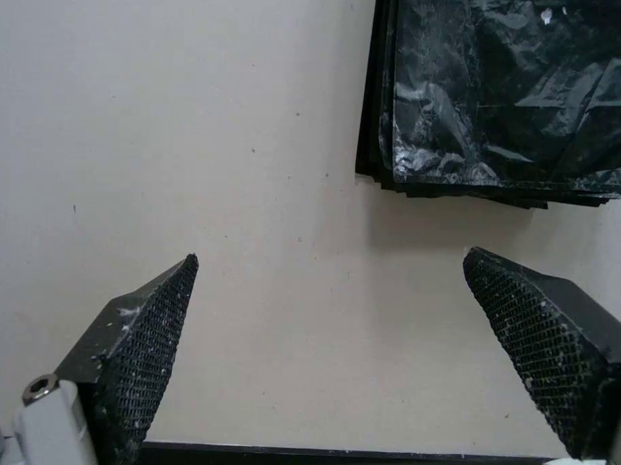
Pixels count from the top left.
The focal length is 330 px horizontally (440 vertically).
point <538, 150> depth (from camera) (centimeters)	38.2
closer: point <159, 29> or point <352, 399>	point <159, 29>
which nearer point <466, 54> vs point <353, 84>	point <466, 54>
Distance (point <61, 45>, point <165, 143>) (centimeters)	16.0
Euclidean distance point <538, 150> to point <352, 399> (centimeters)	36.1
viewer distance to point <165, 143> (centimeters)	44.8
